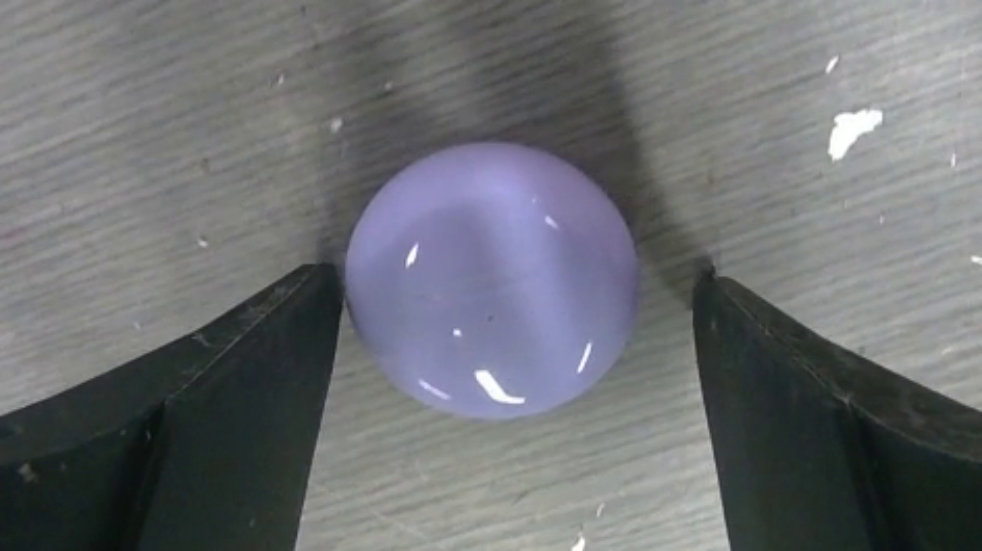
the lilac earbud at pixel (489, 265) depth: 127 mm
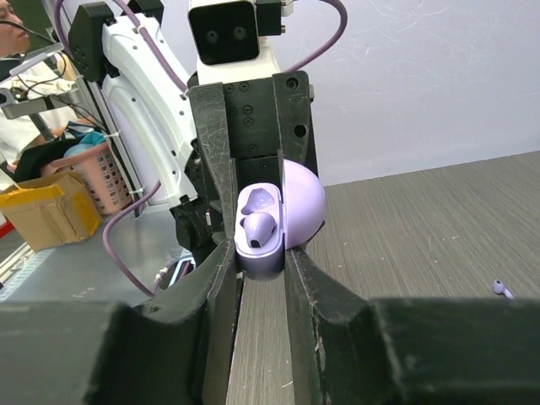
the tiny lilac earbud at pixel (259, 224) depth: 134 mm
